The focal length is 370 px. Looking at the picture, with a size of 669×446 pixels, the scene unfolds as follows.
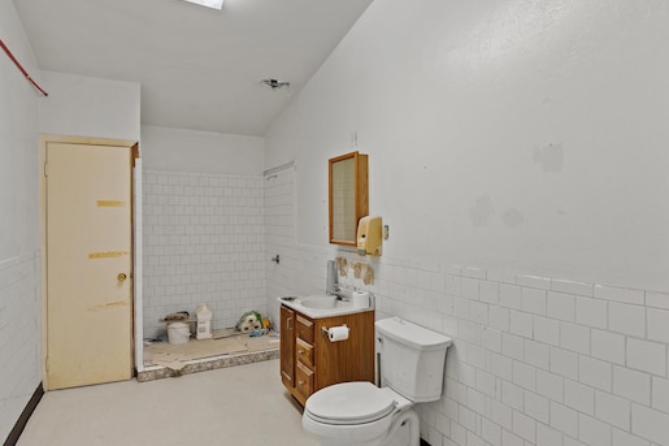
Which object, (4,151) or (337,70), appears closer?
(4,151)

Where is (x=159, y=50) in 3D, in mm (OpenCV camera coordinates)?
(-1440, -1409, 3001)

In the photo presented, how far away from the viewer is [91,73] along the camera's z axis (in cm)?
315

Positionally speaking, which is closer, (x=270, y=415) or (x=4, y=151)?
(x=4, y=151)

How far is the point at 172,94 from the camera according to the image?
12.0ft

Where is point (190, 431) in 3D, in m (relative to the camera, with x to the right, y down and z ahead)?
(-1.00, 1.43, 2.48)

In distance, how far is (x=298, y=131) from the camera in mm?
3897

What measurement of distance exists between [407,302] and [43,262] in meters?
3.02

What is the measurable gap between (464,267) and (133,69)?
124 inches

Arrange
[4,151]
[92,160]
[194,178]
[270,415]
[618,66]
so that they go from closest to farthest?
1. [618,66]
2. [4,151]
3. [270,415]
4. [92,160]
5. [194,178]

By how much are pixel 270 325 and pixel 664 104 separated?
13.6 feet

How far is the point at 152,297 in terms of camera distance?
4.18m

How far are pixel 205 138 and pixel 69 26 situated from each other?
77.3 inches

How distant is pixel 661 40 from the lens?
4.13 ft

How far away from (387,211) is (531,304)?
112 centimetres

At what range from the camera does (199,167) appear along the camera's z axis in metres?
4.49

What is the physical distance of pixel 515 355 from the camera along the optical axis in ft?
5.63

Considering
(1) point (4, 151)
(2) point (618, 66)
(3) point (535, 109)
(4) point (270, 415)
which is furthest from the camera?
(4) point (270, 415)

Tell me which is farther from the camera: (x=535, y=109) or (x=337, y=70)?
(x=337, y=70)

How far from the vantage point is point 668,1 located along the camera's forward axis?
1.24 meters

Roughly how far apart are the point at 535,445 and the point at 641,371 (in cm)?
58

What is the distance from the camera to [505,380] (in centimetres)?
176

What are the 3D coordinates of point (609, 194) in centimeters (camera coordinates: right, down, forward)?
(97, -10, 139)
